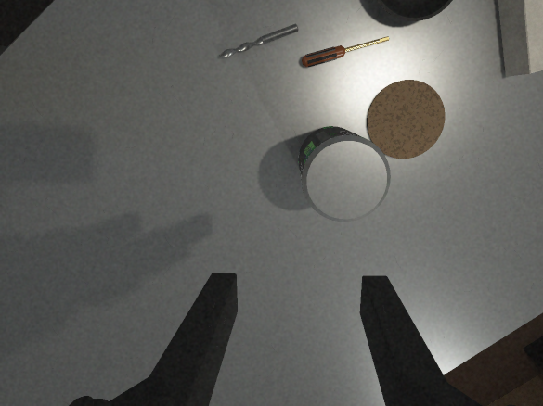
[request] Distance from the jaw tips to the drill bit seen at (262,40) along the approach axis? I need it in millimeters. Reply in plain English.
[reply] 245 mm from the fingertips.
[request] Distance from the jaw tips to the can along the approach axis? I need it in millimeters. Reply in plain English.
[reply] 144 mm from the fingertips.
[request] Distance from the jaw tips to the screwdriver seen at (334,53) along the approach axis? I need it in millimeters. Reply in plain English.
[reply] 242 mm from the fingertips.
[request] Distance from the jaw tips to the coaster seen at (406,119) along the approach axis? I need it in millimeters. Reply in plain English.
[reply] 253 mm from the fingertips.
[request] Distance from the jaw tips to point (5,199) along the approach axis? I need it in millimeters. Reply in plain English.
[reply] 241 mm from the fingertips.
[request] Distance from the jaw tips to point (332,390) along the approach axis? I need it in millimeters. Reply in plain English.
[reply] 255 mm from the fingertips.
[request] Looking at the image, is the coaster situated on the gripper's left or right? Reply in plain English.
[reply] I'd say right.
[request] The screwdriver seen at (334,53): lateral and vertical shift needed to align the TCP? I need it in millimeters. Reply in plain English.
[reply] Translate 35 mm right and 122 mm up.
